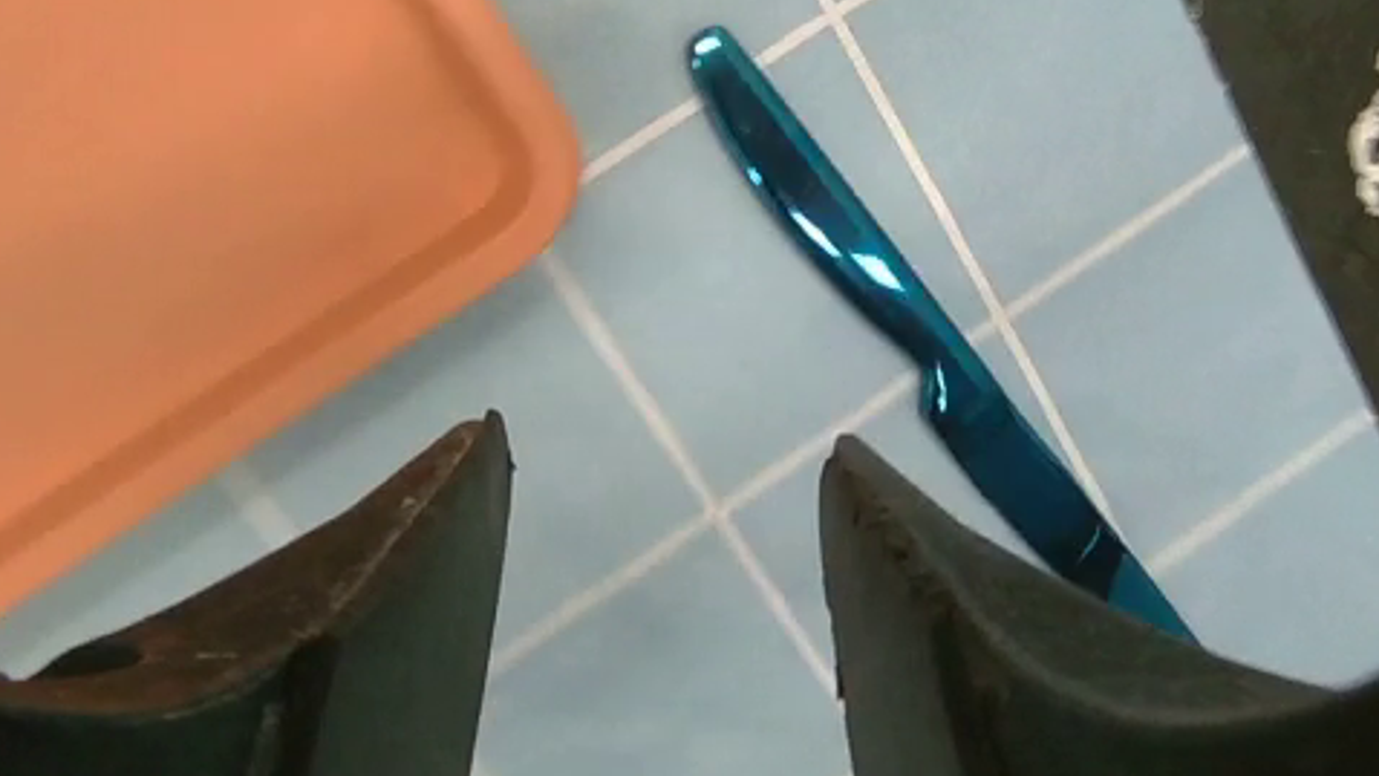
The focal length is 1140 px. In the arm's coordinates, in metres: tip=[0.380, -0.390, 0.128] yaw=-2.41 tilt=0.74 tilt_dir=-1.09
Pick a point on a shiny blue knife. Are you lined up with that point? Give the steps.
Shiny blue knife: pixel (1002, 457)
Where the gripper would land if lowered vertically: (563, 319)
Error right in the picture ≈ 0.106 m
Error up in the picture ≈ -0.037 m
Picture right, in the arm's axes = (cos(yaw), sin(yaw)) = (cos(-2.41), sin(-2.41)) = (-0.744, -0.668)
Picture up, in the arm's axes = (-sin(yaw), cos(yaw)) = (0.668, -0.744)
Move = error right × picture right + error up × picture up = 0.106 × (-0.744, -0.668) + (-0.037) × (0.668, -0.744) = (-0.104, -0.043) m
New position = tip + move = (0.380, -0.390) + (-0.104, -0.043) = (0.276, -0.433) m
Length of the move = √((-0.104)² + (-0.043)²) = 0.113 m
Lined up (within 0.02 m)? 0.113 ≥ 0.02, so no
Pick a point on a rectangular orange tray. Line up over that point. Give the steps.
Rectangular orange tray: pixel (157, 119)
Where the gripper would land if lowered vertically: (563, 319)
Error right in the picture ≈ -0.077 m
Error up in the picture ≈ 0.043 m
Picture right, in the arm's axes = (cos(yaw), sin(yaw)) = (cos(-2.41), sin(-2.41)) = (-0.744, -0.668)
Picture up, in the arm's axes = (-sin(yaw), cos(yaw)) = (0.668, -0.744)
Move = error right × picture right + error up × picture up = -0.077 × (-0.744, -0.668) + 0.043 × (0.668, -0.744) = (0.086, 0.019) m
New position = tip + move = (0.380, -0.390) + (0.086, 0.019) = (0.466, -0.371) m
Length of the move = √(0.086² + 0.019²) = 0.088 m
Lined up before moving (within 0.02 m)? 0.088 ≥ 0.02, so no
